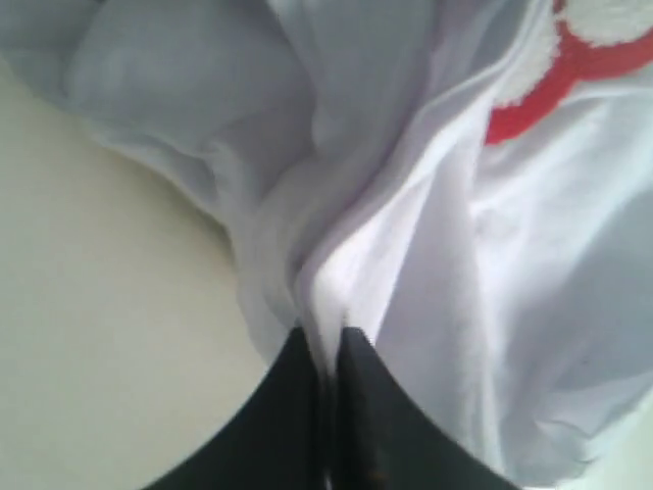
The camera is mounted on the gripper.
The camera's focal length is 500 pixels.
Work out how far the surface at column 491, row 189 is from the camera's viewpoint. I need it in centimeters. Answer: 17.1 cm
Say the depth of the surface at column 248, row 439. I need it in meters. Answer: 0.072 m
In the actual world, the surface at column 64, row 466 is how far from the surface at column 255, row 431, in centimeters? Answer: 15.5 cm
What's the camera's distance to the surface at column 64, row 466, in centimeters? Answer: 18.8 cm
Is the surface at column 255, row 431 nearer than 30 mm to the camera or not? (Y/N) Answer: N
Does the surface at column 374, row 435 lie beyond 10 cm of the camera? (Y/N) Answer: N
